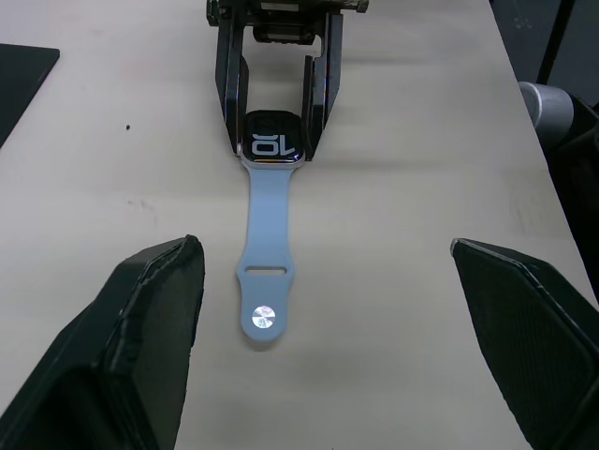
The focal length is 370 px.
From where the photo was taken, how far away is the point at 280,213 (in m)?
0.203

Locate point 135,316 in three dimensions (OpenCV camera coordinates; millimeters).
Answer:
(-26, 15, 60)

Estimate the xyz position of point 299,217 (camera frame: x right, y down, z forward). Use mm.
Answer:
(2, -5, 212)

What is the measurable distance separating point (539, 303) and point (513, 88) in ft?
0.919

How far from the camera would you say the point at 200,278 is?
0.324 ft

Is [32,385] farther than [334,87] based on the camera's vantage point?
No

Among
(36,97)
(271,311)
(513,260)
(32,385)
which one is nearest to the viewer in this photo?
(32,385)

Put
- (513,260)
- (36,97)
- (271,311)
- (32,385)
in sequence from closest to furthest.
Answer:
(32,385) < (513,260) < (271,311) < (36,97)

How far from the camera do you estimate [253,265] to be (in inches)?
7.29

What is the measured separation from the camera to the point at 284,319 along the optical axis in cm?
16.9

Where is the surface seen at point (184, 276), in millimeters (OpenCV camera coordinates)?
(-25, 11, 84)

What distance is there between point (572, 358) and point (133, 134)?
0.251 m

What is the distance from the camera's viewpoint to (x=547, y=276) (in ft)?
0.229

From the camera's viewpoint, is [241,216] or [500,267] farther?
[241,216]

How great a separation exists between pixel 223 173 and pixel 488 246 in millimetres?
169

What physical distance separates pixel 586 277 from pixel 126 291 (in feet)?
0.736

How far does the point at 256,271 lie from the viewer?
0.187 meters

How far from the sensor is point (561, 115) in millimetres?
294

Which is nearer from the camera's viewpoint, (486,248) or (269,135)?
(486,248)

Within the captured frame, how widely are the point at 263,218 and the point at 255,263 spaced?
0.027 meters

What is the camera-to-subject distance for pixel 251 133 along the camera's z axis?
21.7cm

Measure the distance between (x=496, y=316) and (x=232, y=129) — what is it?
171mm

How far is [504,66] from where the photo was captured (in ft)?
0.967
